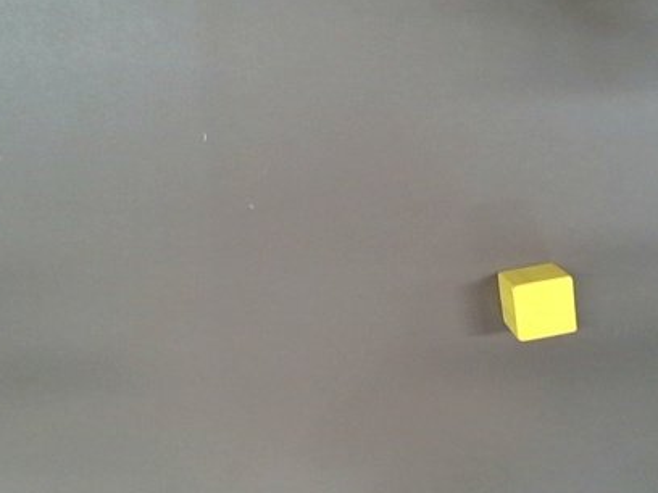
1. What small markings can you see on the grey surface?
A few tiny pale specks
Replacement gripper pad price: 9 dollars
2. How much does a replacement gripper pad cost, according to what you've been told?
A replacement gripper pad costs 9 dollars.
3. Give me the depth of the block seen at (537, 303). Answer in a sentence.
In camera coordinates, the block seen at (537, 303) has a depth of 502 millimeters.
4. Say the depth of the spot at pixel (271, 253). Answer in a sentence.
The camera sees the spot at pixel (271, 253) at a depth of 543 millimeters.
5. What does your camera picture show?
It shows a yellow cube sitting on a mostly bare grey surface.
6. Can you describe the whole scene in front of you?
I'm looking down at a plain grey surface with a single yellow cube resting on the right side. The cube casts a soft shadow to its left, and there are a couple of tiny pale specks on the surface. The rest of the surface is empty.
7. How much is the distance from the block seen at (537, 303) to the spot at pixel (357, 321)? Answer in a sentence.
The block seen at (537, 303) and the spot at pixel (357, 321) are 155 millimeters apart.
